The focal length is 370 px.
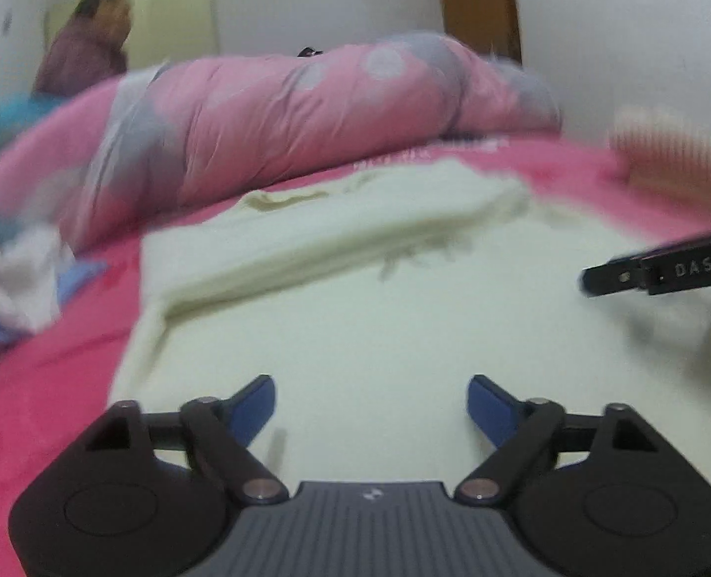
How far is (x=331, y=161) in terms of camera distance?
0.61 m

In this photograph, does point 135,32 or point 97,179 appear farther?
point 135,32

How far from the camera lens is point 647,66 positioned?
92.7 centimetres

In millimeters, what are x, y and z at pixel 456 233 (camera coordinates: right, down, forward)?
(91, -50, 324)

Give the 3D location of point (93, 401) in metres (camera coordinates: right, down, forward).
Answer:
(-0.182, 0.076, 0.200)

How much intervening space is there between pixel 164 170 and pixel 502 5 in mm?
2122

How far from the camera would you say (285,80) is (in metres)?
0.53

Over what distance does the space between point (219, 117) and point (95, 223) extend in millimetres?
255

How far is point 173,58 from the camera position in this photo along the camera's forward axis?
157.4cm

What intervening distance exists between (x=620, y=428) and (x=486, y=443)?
7.4cm

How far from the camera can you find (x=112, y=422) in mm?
77

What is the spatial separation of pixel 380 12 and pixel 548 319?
8.750 ft

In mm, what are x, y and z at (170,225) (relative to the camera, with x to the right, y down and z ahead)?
(-281, -96, 505)

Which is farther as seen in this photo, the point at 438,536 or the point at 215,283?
the point at 215,283

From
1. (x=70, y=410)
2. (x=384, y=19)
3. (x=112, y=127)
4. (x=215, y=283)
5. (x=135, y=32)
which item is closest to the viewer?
(x=70, y=410)

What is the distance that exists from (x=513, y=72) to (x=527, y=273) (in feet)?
2.69

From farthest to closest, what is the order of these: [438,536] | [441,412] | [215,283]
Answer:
[215,283] > [441,412] > [438,536]

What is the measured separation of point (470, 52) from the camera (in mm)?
724

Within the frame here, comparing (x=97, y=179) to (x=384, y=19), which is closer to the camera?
(x=97, y=179)

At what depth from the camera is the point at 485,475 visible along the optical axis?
6.3cm

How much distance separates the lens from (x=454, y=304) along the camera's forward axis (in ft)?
0.77

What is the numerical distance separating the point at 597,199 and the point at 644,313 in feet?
0.95

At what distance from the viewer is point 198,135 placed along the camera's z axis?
485 mm
